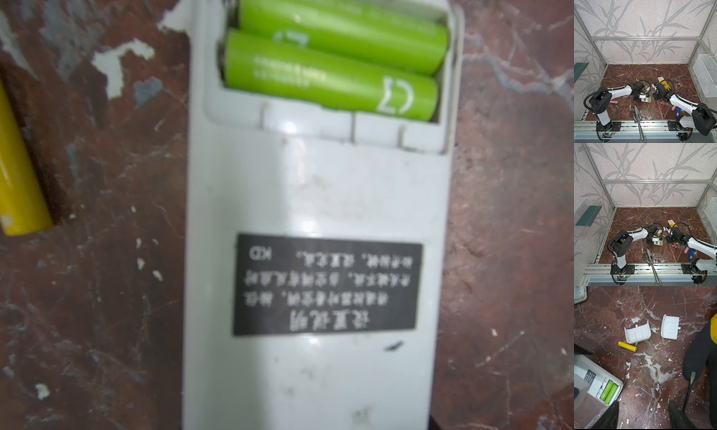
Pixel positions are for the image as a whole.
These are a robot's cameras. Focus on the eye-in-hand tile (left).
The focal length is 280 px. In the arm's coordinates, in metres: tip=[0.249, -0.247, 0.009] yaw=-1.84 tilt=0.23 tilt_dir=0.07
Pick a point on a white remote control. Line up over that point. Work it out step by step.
White remote control: at (313, 198)
Where the gripper would land: (312, 392)
Offset right in the picture ≈ 0.002 m
Offset up in the picture ≈ 0.067 m
Picture right, in the arm's axes = (cos(yaw), sin(yaw)) = (cos(-1.84), sin(-1.84)) = (-0.266, -0.964)
Picture up, in the arm's axes = (-sin(yaw), cos(yaw)) = (0.964, -0.266)
Move = offset right × picture right + offset up × picture up = 0.002 × (-0.266, -0.964) + 0.067 × (0.964, -0.266) = (0.064, -0.020) m
Goal = tip + move = (0.249, -0.247) + (0.064, -0.020) = (0.313, -0.267) m
Length of the move = √(0.064² + (-0.020)²) = 0.067 m
Lined up already (within 0.02 m)? 0.067 ≥ 0.02, so no
